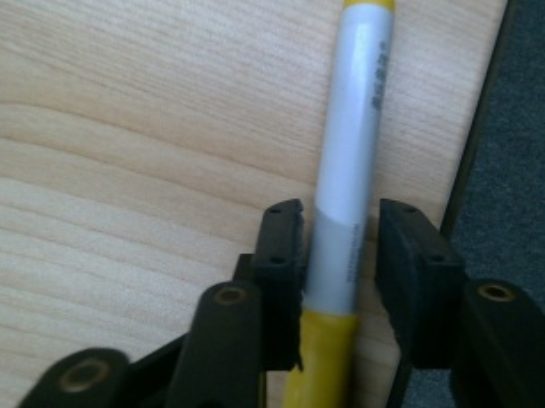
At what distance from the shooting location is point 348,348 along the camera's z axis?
0.09m

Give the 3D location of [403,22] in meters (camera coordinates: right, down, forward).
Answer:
(0.040, -0.056, 0.114)

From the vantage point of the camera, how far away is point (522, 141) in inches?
29.46

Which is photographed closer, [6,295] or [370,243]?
[370,243]

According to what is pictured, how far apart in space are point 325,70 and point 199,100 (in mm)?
39

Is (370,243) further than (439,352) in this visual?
Yes

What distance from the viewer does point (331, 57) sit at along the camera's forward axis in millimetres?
115

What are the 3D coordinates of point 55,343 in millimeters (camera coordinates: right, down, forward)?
(-62, 40, 117)

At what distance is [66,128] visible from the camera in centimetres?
12.0

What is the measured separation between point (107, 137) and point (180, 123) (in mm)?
22

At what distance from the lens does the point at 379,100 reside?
0.347 ft

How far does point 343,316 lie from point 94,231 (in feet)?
0.25

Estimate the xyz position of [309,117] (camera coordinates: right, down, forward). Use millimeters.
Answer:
(11, -26, 115)

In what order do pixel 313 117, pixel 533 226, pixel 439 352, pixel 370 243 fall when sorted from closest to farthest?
pixel 439 352 < pixel 370 243 < pixel 313 117 < pixel 533 226

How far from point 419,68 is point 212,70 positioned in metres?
0.06

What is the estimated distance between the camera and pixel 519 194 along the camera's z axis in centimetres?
74.4

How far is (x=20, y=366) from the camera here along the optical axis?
0.12m

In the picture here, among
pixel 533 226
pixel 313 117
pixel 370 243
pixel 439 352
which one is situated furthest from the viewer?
pixel 533 226

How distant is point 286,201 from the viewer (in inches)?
4.21

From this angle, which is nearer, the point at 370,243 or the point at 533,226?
the point at 370,243

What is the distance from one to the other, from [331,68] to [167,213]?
2.57 inches

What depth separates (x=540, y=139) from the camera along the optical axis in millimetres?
746
